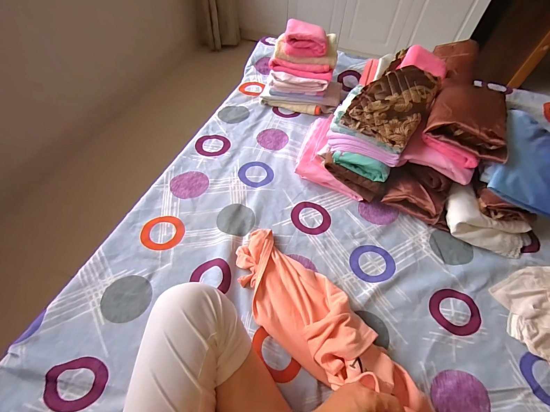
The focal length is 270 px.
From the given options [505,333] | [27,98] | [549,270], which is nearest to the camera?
[505,333]

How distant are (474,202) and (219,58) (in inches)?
74.55

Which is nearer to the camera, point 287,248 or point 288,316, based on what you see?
point 288,316

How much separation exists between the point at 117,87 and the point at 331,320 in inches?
70.43

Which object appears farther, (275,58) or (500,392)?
(275,58)

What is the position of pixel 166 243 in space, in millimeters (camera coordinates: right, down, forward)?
(-242, 83, 605)

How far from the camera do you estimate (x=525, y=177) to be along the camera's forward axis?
516mm

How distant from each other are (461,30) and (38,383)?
204.0 cm

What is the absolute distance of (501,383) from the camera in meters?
0.456

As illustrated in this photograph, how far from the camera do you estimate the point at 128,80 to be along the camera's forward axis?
1.666 meters

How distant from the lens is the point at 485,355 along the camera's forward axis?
48.7cm

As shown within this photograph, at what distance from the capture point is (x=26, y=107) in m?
1.099

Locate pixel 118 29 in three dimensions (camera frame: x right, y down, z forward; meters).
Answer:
(-0.877, -0.990, 1.523)

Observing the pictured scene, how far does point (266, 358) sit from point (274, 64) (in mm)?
736

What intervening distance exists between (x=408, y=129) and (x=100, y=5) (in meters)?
1.705

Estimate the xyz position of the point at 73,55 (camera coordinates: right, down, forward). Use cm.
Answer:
(-98.0, -73.3, 132.0)

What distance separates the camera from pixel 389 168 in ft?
2.020

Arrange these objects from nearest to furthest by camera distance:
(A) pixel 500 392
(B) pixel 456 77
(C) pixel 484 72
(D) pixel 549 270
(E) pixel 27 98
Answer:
(A) pixel 500 392, (D) pixel 549 270, (B) pixel 456 77, (E) pixel 27 98, (C) pixel 484 72

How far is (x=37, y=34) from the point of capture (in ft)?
3.680

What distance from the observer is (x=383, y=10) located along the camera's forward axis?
1473 mm

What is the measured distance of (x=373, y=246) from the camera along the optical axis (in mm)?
614

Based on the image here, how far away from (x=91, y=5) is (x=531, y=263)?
204.4cm
